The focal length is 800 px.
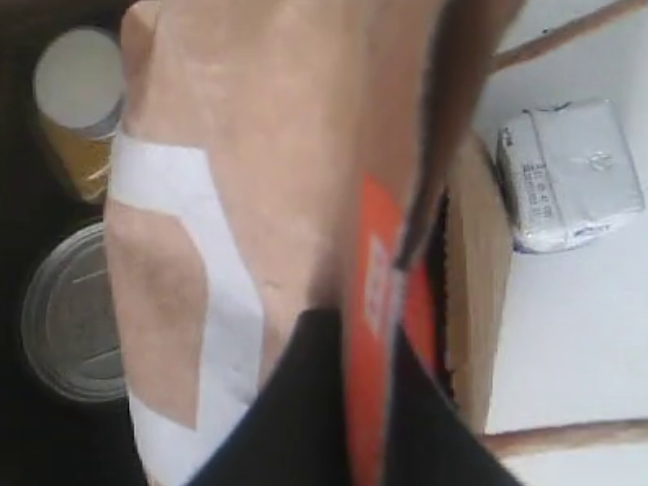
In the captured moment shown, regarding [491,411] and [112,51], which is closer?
[112,51]

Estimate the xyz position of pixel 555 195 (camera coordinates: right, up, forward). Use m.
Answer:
(0.083, 0.017, 0.288)

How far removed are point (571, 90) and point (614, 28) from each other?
0.036 meters

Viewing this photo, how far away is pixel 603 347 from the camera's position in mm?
375

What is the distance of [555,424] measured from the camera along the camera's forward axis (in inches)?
14.99

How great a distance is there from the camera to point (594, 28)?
0.383 meters

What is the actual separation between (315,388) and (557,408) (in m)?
0.312

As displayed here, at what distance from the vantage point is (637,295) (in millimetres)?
371

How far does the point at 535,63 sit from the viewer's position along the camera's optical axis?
39.2 centimetres

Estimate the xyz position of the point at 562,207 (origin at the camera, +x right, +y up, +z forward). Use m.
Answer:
(0.085, 0.013, 0.287)

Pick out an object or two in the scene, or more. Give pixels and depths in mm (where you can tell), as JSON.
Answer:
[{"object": "pouch", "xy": [290, 126]}, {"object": "yellow white-capped jar", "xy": [81, 85], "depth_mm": 277}]

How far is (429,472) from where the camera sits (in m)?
0.078

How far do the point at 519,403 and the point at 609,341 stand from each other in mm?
50

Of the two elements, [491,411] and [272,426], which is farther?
[491,411]

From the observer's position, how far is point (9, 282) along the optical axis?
0.338 metres

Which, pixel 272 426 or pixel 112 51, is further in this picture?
pixel 112 51

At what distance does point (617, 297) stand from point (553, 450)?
76mm

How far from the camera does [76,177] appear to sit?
0.297 meters
